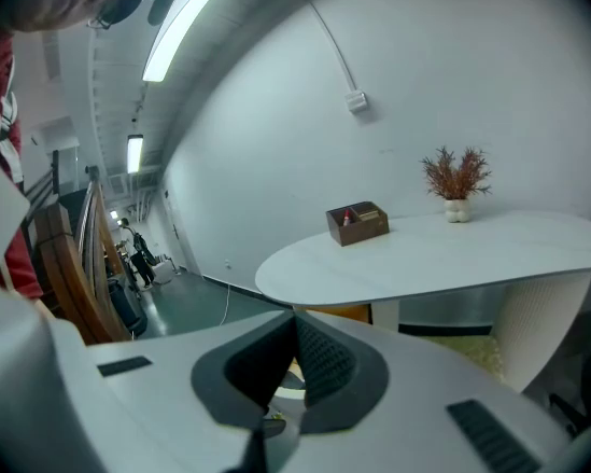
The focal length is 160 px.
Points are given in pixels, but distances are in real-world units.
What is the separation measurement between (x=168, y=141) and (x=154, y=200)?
8.972ft

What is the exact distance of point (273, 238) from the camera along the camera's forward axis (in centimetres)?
126.5

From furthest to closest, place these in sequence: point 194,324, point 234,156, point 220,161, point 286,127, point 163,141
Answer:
1. point 163,141
2. point 194,324
3. point 220,161
4. point 234,156
5. point 286,127

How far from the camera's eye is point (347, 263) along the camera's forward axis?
44.5 cm

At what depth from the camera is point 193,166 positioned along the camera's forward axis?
1756 mm

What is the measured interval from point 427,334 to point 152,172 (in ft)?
17.361

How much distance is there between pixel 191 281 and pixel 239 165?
274.3 cm

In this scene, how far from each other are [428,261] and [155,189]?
5.314 meters

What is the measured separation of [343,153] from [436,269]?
0.685 meters

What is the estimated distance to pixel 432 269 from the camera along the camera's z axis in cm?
28.7

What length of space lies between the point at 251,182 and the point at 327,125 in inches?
28.40

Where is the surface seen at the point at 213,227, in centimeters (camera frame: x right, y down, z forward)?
(-99.8, -9.9, 185.2)

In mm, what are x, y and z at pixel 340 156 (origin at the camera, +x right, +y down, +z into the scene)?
(235, -410, 768)

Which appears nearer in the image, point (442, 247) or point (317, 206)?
point (442, 247)

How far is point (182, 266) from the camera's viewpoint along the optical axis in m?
3.774

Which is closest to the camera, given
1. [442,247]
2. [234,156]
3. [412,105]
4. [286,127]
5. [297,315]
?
[297,315]

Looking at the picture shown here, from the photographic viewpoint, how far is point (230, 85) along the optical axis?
100.1cm

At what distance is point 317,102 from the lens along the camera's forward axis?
0.720m

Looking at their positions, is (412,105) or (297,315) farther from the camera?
(412,105)

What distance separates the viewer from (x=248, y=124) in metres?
1.042

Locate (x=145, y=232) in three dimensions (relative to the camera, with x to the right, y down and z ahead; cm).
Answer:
(-530.9, -9.5, 454.2)

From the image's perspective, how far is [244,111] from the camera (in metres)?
1.017
